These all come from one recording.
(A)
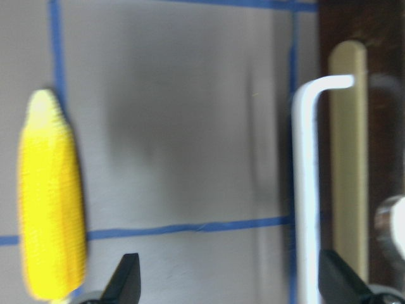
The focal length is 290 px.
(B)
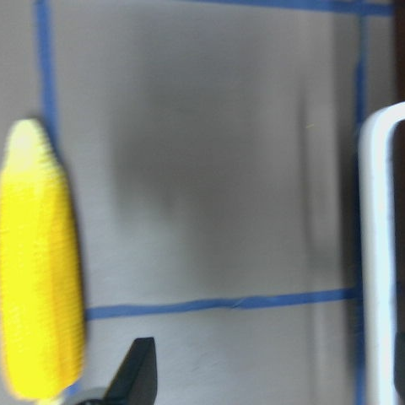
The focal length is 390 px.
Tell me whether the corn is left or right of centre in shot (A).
left
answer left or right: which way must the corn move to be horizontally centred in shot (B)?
right
